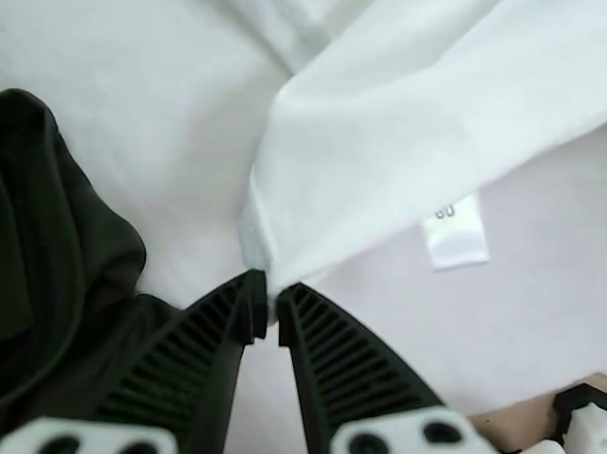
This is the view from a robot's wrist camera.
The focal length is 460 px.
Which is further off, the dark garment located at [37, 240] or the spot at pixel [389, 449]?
dark garment located at [37, 240]

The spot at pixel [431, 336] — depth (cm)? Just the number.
19

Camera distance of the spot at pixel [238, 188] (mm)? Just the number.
170

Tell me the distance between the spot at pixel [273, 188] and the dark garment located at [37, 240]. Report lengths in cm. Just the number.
7

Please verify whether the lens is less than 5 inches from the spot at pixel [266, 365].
no

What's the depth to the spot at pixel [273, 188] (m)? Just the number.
0.15

